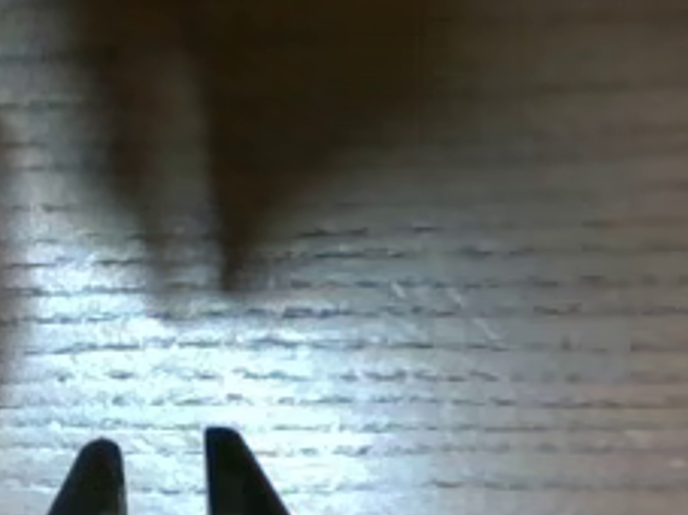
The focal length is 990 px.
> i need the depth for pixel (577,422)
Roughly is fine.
~12 cm
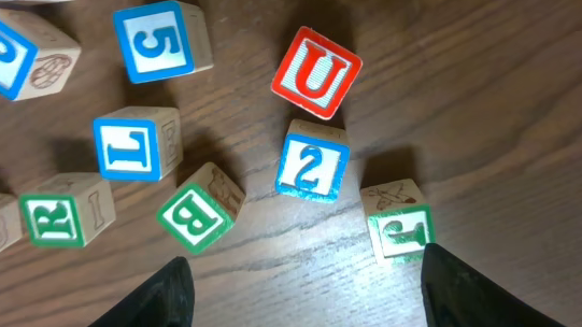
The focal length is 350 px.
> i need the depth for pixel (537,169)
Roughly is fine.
~18 cm
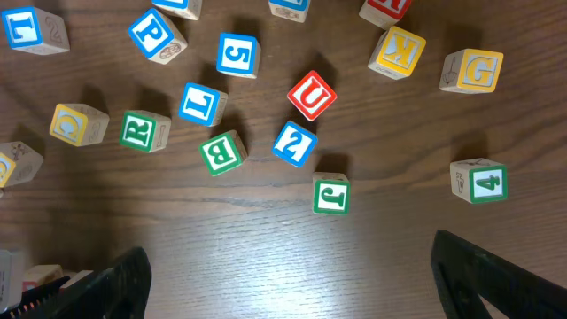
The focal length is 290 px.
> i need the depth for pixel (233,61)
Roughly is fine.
~23 cm
